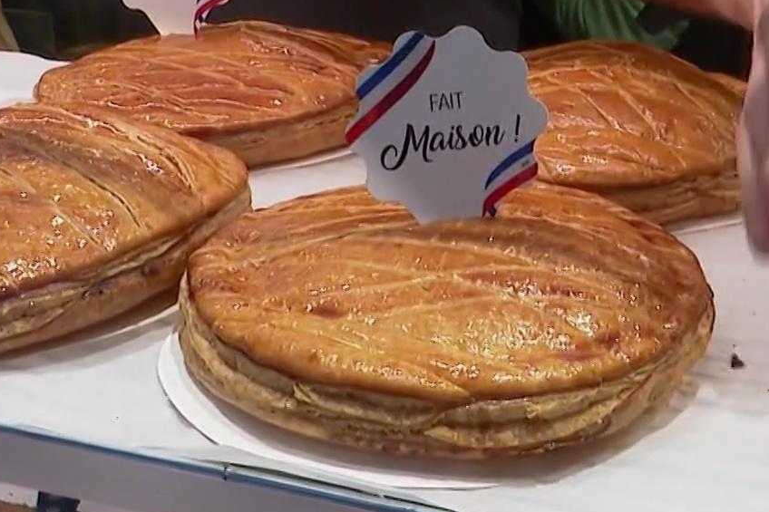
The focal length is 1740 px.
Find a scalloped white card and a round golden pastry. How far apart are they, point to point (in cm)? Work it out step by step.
Scalloped white card: at (447, 125), depth ≈ 92.1 cm
Round golden pastry: at (444, 321), depth ≈ 84.9 cm
Gap across the image ≈ 9.7 cm
Depth gap = 92.1 - 84.9 = 7.2 cm
Straight-line distance = √(gap across the image² + depth gap²) = √(9.7² + 7.2²) = 12.1 cm
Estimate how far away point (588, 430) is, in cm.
82.2
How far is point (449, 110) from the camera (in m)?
0.912
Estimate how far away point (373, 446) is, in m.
0.821
